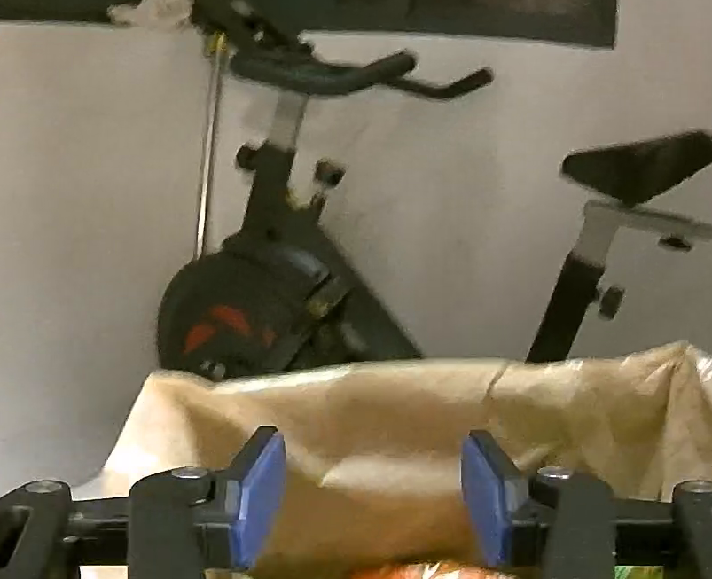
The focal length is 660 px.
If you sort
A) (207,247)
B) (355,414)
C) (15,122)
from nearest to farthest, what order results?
(355,414) < (15,122) < (207,247)

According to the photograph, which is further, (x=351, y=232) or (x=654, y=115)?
(x=351, y=232)

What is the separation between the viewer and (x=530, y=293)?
4.227ft

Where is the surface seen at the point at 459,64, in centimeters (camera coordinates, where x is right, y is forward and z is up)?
(20.4, 125.2, 44.5)

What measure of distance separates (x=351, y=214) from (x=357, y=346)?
36.3cm

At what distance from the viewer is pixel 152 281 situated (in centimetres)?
146.0

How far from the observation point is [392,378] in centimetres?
34.1

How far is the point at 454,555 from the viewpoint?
0.361 metres

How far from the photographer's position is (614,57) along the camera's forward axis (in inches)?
43.88

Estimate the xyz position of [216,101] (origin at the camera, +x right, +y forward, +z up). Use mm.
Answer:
(-337, 1537, 452)

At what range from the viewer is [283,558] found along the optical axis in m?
0.347

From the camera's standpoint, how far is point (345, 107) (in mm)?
1396

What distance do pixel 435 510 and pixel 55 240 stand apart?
109.5 cm

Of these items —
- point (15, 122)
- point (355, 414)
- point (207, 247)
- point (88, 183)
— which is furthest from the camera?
point (207, 247)

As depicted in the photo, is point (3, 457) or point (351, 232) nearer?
point (3, 457)

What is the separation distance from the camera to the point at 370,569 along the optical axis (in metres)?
0.358

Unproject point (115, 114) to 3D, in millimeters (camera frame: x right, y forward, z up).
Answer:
(-504, 1297, 365)

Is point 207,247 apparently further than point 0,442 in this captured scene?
Yes

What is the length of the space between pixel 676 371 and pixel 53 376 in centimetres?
121.3

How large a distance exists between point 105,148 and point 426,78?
2.202ft

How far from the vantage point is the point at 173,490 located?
0.099 meters

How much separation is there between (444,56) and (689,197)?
550mm

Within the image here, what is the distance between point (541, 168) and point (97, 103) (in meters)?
0.894
